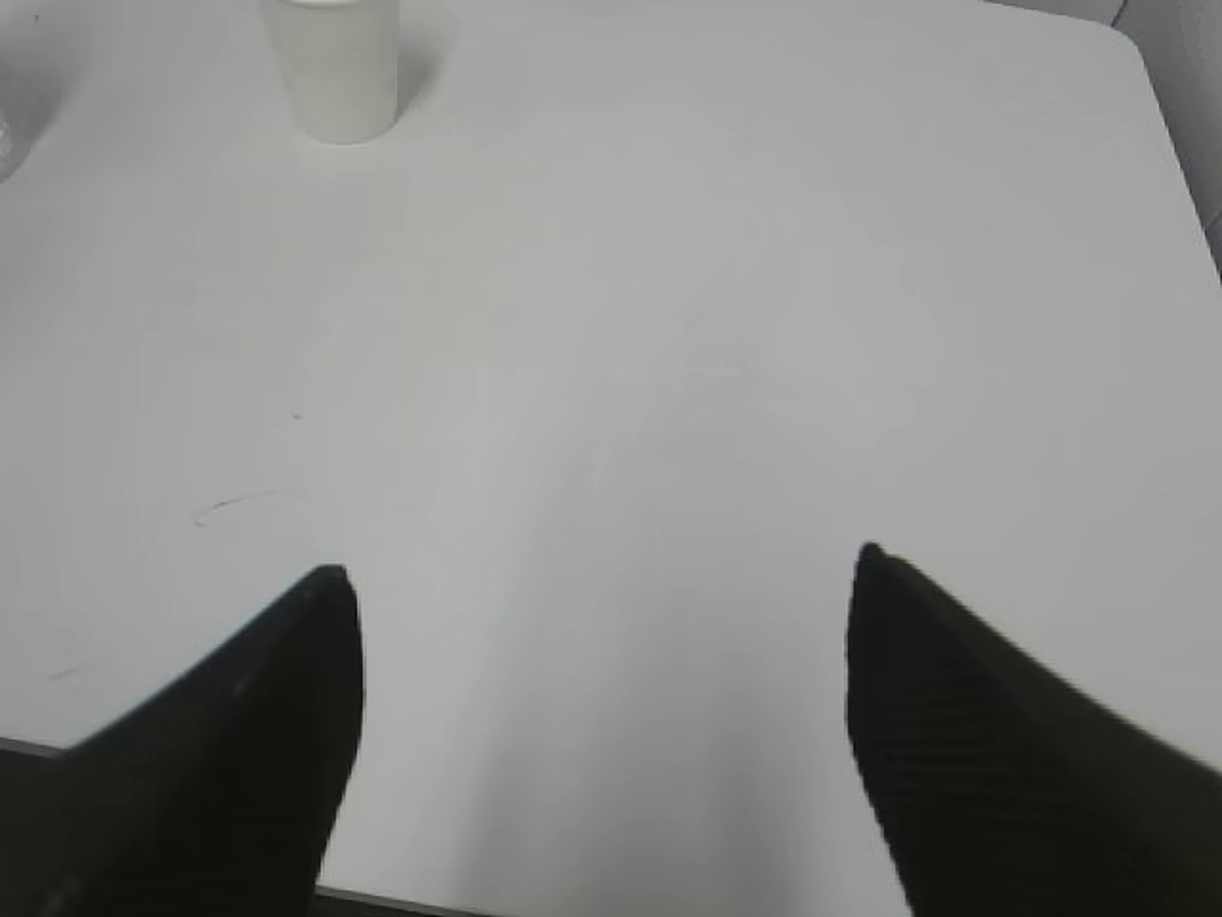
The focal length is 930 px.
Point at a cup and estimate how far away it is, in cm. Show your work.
Location: (335, 67)
Endpoints: (281, 72), (398, 72)
Size in the image = 398 - 281 = 117 px
Physical size ≈ 5.6 cm
Depth = focal length · physical size / size in the image = 930 · 5.6 / 117 = 44.5 cm
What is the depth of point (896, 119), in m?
0.561
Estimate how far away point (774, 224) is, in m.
0.494
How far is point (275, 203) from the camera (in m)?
0.459
